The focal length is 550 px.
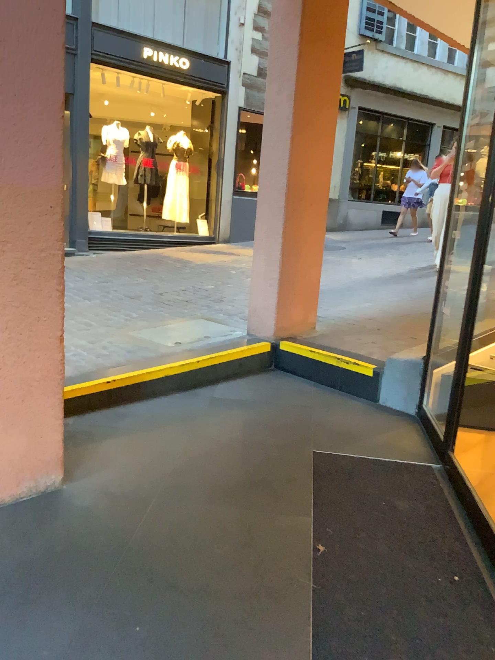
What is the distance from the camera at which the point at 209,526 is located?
76.5 inches

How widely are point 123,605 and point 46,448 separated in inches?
28.9

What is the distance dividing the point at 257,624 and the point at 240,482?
0.79 metres

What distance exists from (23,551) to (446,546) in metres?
1.41

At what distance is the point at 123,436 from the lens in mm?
2635

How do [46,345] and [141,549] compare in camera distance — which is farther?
[46,345]

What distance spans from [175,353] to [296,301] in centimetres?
99

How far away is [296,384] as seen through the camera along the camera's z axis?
142 inches

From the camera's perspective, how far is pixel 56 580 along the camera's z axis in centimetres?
161

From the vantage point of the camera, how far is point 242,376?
12.0ft

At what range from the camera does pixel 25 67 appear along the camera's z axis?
1.74 m

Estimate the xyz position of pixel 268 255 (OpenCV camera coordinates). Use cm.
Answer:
(16, -48, 397)

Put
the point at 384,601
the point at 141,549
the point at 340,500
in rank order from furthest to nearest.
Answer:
the point at 340,500 → the point at 141,549 → the point at 384,601

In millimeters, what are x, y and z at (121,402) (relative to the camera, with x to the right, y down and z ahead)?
(-686, 435, 3023)

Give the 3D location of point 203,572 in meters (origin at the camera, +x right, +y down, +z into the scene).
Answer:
(-0.13, 0.76, 1.69)

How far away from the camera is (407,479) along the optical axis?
7.84ft

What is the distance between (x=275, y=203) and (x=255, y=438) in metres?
1.80

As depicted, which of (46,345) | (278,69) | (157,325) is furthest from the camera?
(157,325)

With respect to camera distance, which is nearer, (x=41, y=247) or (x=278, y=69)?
(x=41, y=247)

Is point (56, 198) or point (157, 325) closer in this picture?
point (56, 198)

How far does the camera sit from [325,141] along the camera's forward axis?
377 cm

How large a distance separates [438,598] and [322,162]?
2.89 metres

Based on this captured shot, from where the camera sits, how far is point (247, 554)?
180 centimetres
